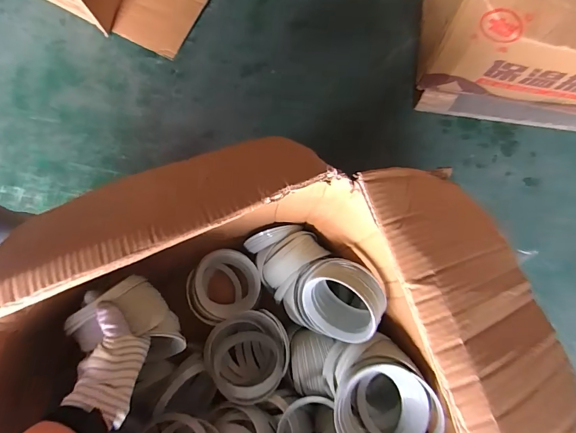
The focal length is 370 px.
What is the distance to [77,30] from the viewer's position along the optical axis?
1.21 metres

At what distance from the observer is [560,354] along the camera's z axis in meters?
0.46

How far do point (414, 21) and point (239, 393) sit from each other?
1.07m

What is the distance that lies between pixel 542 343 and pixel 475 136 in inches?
30.04

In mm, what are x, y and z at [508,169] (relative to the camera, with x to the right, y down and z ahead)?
(615, -131, 1037)

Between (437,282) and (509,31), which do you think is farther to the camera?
(509,31)

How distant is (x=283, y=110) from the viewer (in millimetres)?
1128

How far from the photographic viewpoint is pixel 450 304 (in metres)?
0.41

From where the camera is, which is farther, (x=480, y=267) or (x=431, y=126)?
(x=431, y=126)

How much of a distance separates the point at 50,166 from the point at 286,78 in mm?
749

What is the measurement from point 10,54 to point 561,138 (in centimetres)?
172.9

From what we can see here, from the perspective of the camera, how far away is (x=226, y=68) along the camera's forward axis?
1143 millimetres

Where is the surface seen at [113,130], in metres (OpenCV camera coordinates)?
(-0.525, -0.259, 1.116)

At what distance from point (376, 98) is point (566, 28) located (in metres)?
0.47

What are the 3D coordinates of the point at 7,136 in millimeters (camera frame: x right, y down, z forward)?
(-851, -243, 1127)

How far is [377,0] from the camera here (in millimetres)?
1134

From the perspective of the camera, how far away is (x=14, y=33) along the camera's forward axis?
123.3 cm

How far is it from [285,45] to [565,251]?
38.69 inches

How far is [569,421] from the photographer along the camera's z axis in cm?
41.4

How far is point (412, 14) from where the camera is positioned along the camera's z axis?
3.536ft

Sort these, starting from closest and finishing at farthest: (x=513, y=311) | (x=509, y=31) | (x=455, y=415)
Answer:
(x=455, y=415)
(x=513, y=311)
(x=509, y=31)

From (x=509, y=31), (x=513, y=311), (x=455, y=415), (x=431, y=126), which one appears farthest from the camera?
(x=431, y=126)

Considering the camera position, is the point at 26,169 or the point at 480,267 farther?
the point at 26,169
